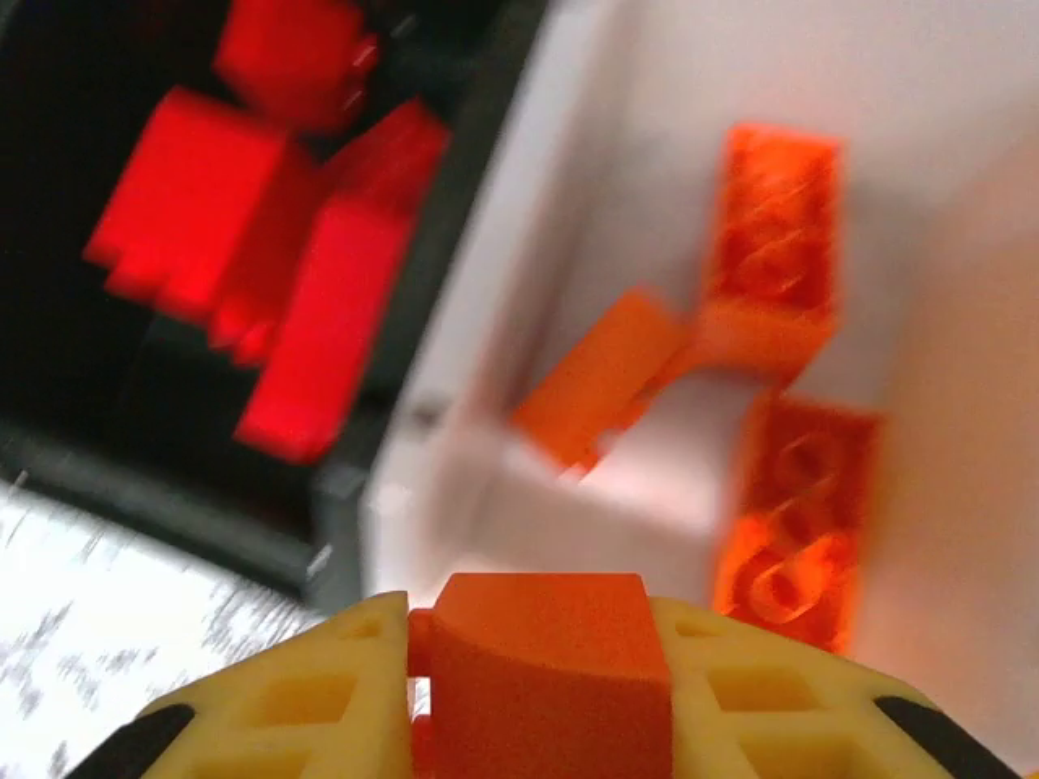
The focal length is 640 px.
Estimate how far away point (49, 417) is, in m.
0.175
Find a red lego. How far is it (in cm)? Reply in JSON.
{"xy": [297, 57], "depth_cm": 18.6}
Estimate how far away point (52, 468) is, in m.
0.155
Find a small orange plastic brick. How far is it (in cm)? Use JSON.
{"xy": [596, 393], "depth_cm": 15.5}
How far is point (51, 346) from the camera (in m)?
0.169
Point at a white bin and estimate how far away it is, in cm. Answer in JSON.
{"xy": [590, 96], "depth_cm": 12.6}
